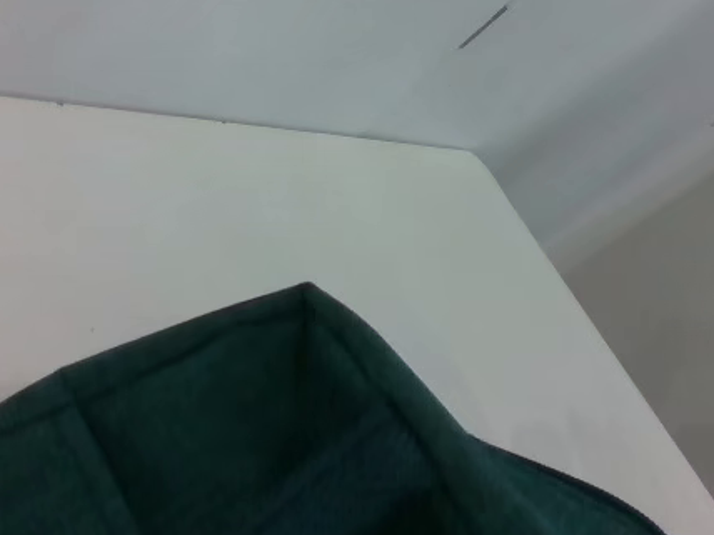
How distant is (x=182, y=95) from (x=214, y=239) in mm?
88

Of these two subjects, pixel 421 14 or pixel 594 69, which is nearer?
pixel 421 14

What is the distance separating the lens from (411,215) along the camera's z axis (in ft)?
2.472

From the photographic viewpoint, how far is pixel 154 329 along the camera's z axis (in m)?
0.472

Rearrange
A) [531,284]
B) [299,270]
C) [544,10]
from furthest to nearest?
[531,284] → [544,10] → [299,270]

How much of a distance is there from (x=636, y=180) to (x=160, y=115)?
911 millimetres

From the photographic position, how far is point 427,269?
724 millimetres

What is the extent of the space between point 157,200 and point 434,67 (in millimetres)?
266

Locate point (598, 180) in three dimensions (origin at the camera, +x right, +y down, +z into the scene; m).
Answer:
(0.295, -0.107, 1.254)

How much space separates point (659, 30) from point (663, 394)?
30.83 inches

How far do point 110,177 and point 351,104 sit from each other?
233 mm

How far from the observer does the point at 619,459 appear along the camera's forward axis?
0.776 metres

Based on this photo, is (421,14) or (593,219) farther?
(593,219)

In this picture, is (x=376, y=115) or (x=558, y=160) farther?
(x=558, y=160)

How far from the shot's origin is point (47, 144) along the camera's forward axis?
0.490 m

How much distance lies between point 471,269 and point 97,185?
35.3cm

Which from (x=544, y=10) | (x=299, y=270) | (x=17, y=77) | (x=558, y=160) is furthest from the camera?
(x=558, y=160)

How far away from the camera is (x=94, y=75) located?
50.8 centimetres

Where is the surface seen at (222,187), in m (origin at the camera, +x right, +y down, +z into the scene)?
(-0.078, -0.046, 0.585)

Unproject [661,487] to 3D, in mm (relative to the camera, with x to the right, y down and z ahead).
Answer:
(235, 170, 806)

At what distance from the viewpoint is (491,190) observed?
911 millimetres

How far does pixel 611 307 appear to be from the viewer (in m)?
1.565

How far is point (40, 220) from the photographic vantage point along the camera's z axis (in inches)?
18.02
